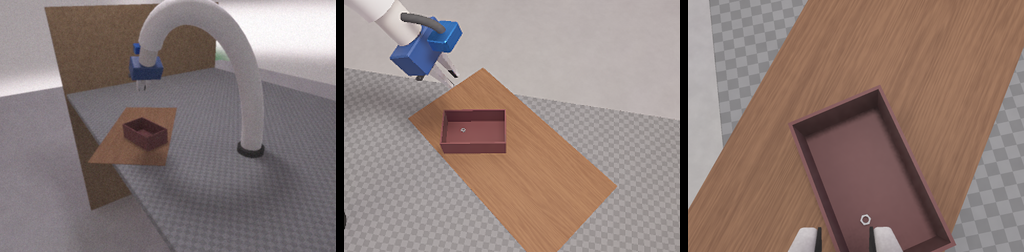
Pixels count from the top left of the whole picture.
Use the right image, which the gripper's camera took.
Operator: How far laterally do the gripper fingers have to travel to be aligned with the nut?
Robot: 0.015 m right, more or less.
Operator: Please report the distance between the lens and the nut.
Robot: Depth: 0.304 m.
